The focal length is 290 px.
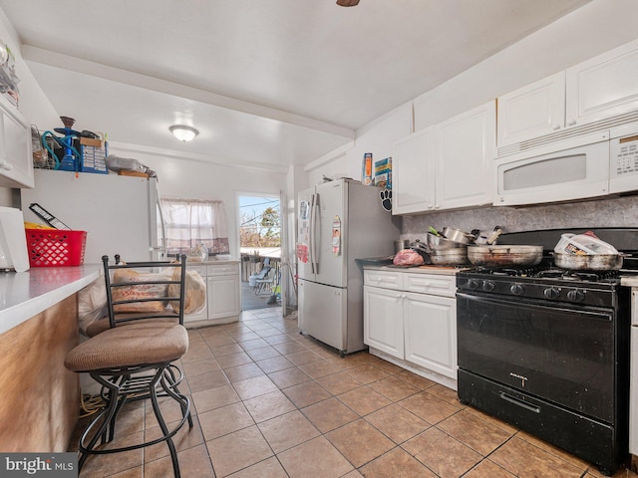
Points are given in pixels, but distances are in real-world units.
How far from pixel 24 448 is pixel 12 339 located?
0.41 metres

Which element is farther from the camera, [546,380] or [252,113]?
[252,113]

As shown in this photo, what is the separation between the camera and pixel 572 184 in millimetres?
1769

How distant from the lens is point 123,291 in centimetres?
169

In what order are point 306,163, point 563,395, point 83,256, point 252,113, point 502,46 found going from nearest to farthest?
point 563,395 < point 83,256 < point 502,46 < point 252,113 < point 306,163

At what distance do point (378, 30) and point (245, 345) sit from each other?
3.16 metres

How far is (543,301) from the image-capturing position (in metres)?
1.54

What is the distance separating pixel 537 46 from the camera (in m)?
2.16

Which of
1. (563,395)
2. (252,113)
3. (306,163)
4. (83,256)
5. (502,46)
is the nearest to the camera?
(563,395)

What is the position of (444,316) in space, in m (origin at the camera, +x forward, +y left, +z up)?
(2.12, -0.92, -0.57)

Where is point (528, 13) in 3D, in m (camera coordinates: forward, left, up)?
(1.99, -1.44, 1.55)

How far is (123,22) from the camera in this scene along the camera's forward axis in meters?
2.03

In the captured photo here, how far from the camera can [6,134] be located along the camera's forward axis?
60.7 inches

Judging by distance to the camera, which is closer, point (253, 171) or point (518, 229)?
point (518, 229)

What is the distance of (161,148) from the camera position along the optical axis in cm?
435

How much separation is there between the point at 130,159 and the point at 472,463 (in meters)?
3.22

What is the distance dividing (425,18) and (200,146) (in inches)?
133

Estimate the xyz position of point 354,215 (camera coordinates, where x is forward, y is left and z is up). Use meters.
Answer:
(2.89, -0.35, 0.23)

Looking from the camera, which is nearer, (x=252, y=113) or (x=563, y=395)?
(x=563, y=395)

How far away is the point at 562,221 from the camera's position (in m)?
2.02

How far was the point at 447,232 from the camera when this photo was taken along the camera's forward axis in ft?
7.98

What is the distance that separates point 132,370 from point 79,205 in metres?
1.63

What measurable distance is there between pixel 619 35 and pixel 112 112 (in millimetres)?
4300
